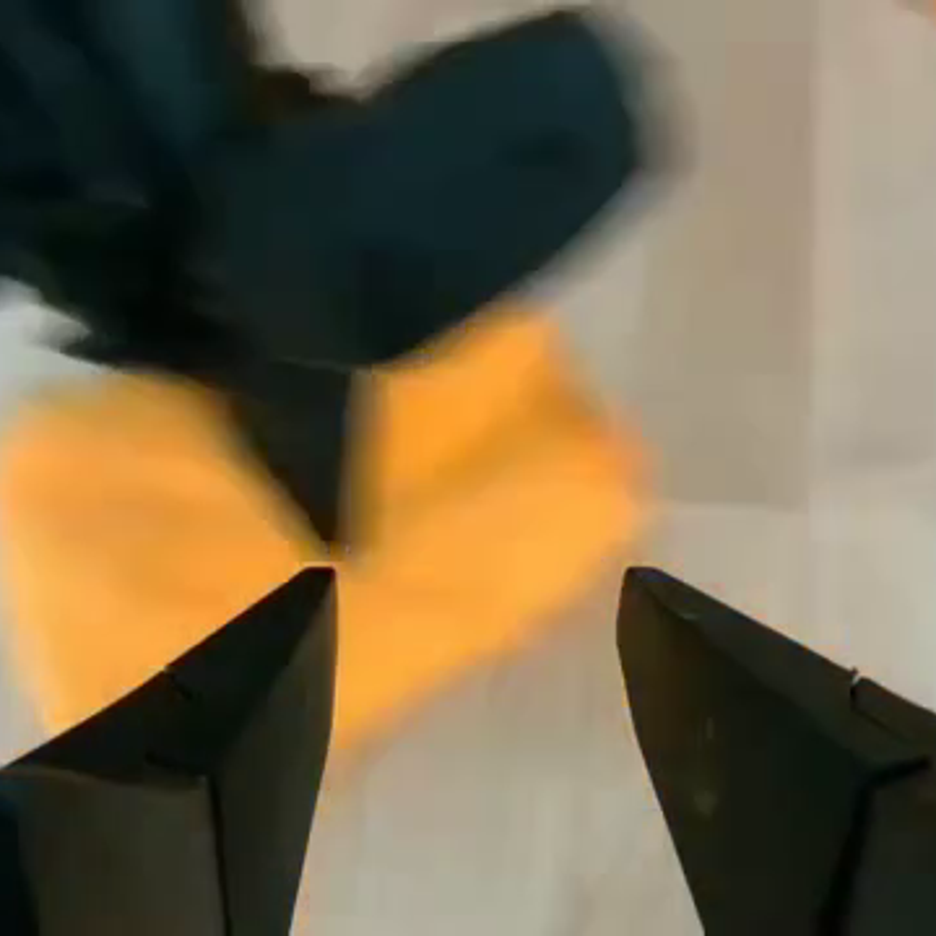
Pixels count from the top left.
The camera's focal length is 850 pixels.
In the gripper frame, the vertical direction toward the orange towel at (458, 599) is down.
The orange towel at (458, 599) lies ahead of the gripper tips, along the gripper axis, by 3.4in.
